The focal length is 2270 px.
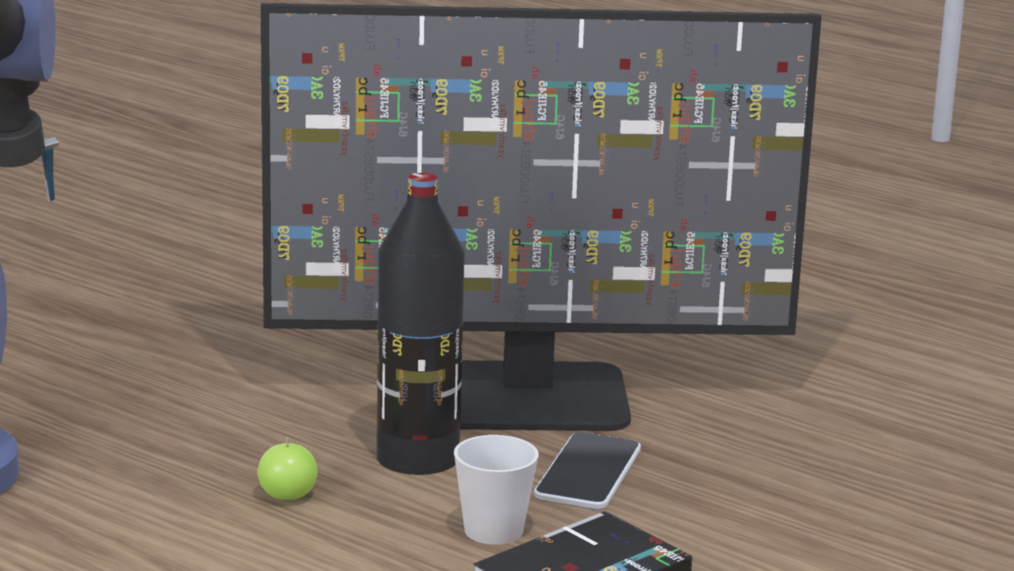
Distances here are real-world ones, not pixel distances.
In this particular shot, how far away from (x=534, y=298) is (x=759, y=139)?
0.989 feet

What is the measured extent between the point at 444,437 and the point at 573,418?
0.184m

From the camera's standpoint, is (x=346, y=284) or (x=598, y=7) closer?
(x=346, y=284)

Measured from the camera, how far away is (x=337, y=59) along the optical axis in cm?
239.4

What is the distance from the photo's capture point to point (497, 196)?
8.061 feet

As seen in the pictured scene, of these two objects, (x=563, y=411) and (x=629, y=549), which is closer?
(x=629, y=549)

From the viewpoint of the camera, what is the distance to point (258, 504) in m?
2.290

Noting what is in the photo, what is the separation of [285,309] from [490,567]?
506 millimetres

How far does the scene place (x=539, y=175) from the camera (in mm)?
2450

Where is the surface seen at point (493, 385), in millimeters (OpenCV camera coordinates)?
(-16, 113, 2556)

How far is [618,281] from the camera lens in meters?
2.499

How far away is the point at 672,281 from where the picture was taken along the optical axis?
250.1 centimetres

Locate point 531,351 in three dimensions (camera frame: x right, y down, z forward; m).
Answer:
(0.027, 0.074, 2.536)

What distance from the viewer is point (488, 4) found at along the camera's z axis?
4.183 metres

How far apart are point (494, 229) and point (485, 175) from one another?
0.206ft

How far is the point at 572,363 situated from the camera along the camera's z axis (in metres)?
2.622

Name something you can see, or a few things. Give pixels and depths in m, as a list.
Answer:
- phone (588,470): 2.366 m
- monitor (542,178): 2.452 m

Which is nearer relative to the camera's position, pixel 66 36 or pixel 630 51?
pixel 630 51
